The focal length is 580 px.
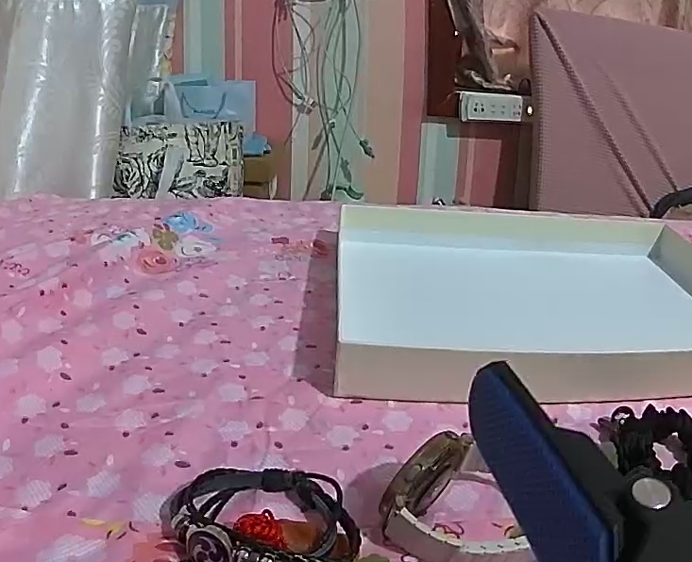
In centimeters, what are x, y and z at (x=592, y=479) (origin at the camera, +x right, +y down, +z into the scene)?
(3.6, 2.9, 7.5)

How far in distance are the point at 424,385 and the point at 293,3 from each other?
106.3 cm

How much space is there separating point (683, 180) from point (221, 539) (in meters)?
1.354

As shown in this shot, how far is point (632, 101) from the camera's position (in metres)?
1.157

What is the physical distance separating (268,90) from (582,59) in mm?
698

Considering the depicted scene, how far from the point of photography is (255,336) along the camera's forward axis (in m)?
0.360

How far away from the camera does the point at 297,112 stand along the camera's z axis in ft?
4.050

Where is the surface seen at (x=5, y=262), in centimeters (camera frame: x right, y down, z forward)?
(-25.8, -0.9, 39.3)

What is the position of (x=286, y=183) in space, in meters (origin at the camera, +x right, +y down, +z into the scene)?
(-0.131, -0.218, 1.291)

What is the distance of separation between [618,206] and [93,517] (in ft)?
4.090

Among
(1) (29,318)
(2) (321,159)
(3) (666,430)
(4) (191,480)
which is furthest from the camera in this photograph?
(2) (321,159)

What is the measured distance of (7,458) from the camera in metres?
0.226

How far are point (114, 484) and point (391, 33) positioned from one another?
45.22 inches

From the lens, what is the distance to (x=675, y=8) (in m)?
1.168

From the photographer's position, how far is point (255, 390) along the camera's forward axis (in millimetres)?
308

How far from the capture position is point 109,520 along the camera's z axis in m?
0.206

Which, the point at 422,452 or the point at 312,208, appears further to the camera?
the point at 312,208

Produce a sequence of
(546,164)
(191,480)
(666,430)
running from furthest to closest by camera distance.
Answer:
(546,164) > (666,430) > (191,480)

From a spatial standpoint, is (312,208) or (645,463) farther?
(312,208)

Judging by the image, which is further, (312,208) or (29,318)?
(312,208)

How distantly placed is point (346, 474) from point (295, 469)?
23 mm

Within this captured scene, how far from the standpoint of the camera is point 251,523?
20.2cm

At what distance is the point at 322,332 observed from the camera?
14.65 inches
